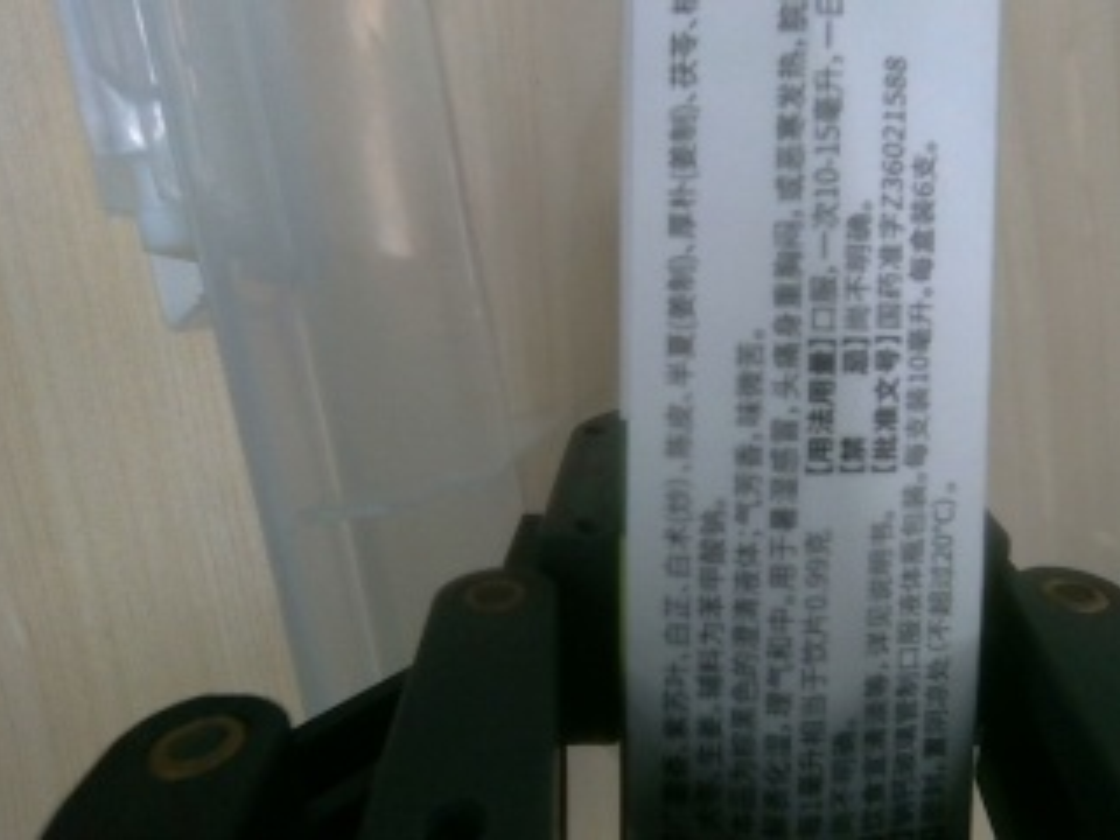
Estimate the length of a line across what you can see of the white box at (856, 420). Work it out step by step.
Real span ~ 3.1 cm
Edges: (624, 417), (985, 422)
Span in pixels = sqrt((985 - 624)**2 + (422 - 417)**2) = 361 px
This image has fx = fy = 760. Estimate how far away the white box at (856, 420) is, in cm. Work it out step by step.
Distance from the camera = focal length * real span / span in pixels = 760 * 3.1 / 361 = 6.5 cm
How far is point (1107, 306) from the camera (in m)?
0.19
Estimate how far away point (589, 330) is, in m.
0.18
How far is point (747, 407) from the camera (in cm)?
6.4
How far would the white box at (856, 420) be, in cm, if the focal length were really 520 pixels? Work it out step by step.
Distance from the camera = focal length * real span / span in pixels = 520 * 3.1 / 361 = 4.5 cm
